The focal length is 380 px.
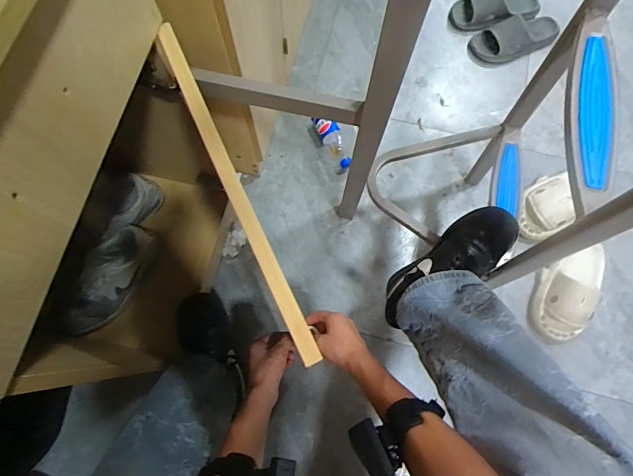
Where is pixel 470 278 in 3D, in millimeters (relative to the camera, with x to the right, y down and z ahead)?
(251, 66, 614)

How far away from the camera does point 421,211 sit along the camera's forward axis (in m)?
0.98

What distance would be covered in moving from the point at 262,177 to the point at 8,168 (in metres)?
0.74

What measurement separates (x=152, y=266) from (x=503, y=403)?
679 millimetres

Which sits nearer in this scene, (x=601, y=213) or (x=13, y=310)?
(x=13, y=310)

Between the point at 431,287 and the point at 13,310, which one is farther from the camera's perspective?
the point at 431,287

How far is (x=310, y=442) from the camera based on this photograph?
82.6 centimetres

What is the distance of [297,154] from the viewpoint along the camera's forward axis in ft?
3.32

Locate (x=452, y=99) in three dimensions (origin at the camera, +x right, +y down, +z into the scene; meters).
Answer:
(0.387, -0.393, 1.069)

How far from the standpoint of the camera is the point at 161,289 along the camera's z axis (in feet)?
2.60

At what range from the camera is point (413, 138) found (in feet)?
3.45

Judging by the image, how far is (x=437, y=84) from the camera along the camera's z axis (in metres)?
1.07

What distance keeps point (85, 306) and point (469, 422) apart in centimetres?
69.2

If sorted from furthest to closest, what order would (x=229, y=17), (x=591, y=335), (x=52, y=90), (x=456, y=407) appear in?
(x=591, y=335) > (x=229, y=17) > (x=456, y=407) > (x=52, y=90)

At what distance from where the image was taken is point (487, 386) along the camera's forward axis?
44.2 centimetres

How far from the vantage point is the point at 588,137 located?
45.4 cm

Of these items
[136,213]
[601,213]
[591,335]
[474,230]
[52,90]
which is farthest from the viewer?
[591,335]

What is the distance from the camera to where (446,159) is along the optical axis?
1.01m

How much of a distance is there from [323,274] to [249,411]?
1.546ft

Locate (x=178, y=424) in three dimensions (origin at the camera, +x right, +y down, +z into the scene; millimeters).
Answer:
(-200, 270, 546)

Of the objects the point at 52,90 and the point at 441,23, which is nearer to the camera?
the point at 52,90

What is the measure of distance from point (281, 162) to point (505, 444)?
79.6cm

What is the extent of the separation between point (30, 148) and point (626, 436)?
3.827ft
